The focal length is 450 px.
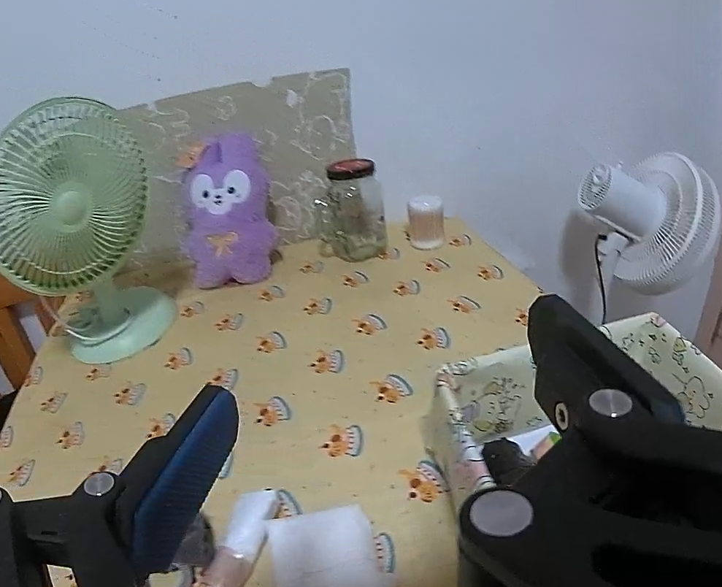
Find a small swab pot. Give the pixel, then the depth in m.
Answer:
(425, 221), 0.678 m

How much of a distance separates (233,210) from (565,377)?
1.976 feet

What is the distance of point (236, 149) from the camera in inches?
25.23

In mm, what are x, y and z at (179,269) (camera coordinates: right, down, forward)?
(-305, -36, 710)

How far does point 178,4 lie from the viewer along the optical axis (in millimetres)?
542

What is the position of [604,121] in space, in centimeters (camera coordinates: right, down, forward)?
(50.7, -36.1, 79.8)

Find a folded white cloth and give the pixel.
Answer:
(328,564)

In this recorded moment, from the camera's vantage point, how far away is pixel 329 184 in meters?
0.651

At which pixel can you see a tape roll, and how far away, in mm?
(168, 586), 262 mm

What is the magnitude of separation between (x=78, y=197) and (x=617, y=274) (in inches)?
34.86

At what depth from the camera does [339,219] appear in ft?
2.177

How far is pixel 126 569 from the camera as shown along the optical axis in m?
0.057

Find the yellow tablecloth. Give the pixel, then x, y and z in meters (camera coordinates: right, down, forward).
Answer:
(321,338), at (-0.046, 0.052, 0.523)

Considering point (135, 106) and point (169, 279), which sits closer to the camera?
point (135, 106)

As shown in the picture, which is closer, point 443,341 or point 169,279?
point 443,341

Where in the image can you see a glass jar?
[354, 210]

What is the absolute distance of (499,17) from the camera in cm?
65.6

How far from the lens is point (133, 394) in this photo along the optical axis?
462 mm

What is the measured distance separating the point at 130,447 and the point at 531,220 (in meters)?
0.816

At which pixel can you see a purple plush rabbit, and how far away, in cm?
(230, 210), 62.1 cm

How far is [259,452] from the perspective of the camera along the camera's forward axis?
0.380 m

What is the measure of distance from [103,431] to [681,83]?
4.197 feet

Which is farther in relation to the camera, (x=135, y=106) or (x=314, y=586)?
(x=135, y=106)
